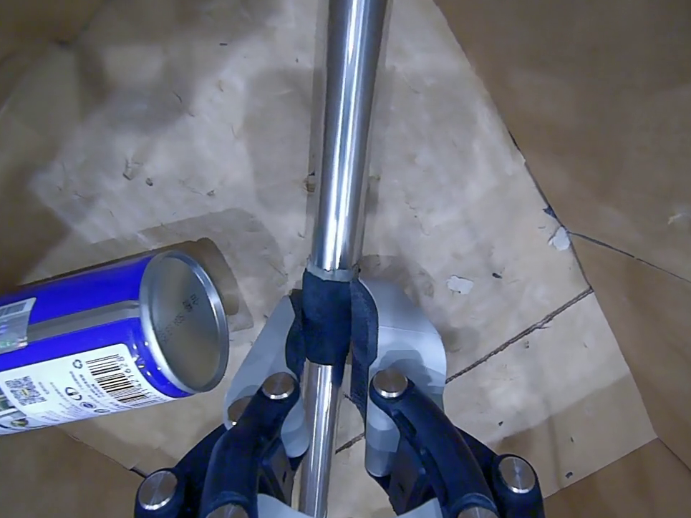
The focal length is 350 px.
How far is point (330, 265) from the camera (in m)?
0.108
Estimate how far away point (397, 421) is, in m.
0.077
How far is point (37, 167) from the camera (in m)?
0.105
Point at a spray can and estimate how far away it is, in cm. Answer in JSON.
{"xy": [129, 334], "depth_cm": 8.7}
